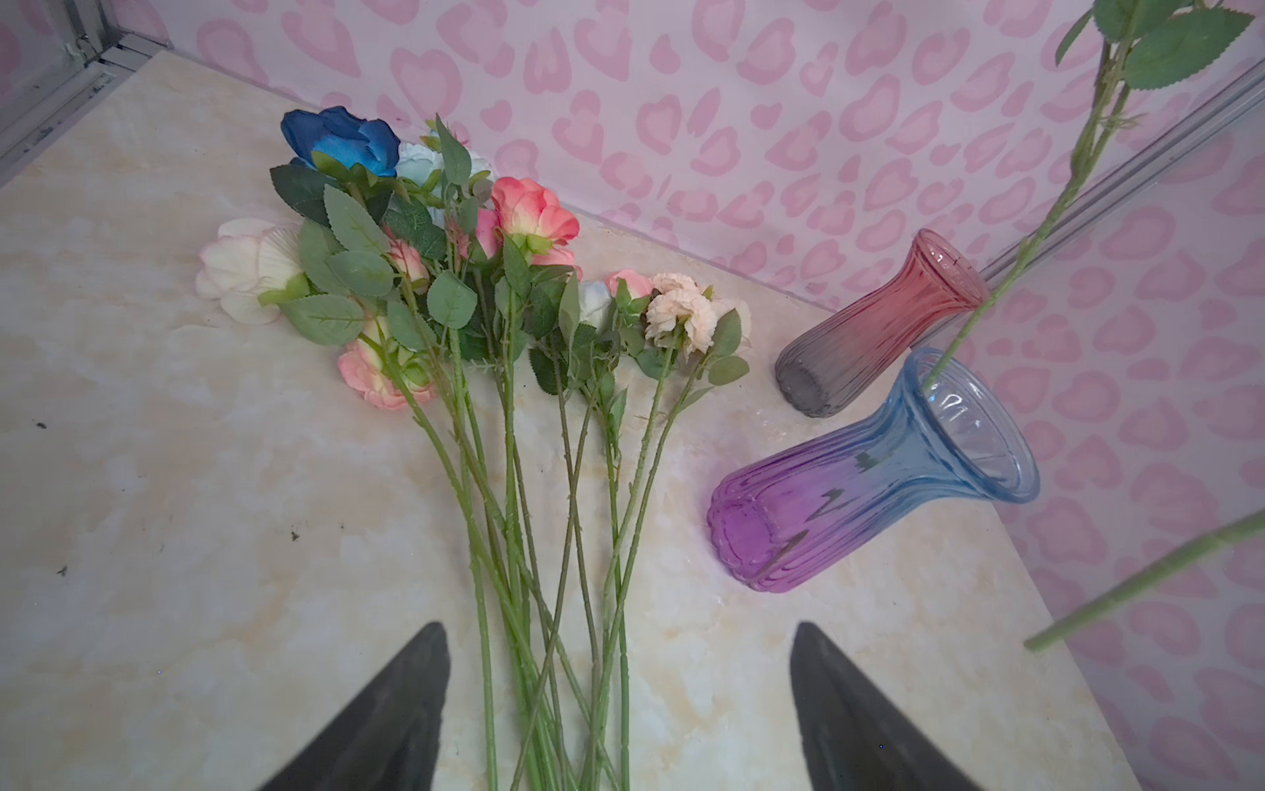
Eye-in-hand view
Scanning the image like a line of English text, which would you come to first, the vase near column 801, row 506 or the pink bloom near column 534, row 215?
The pink bloom.
With y measured upward from the image's bottom edge, which of the vase or the pink bloom comes first when sorting by y ascending?
The vase.
If the pink bloom is dragged toward the vase, which side of the pink bloom leads, left or right?
Right.
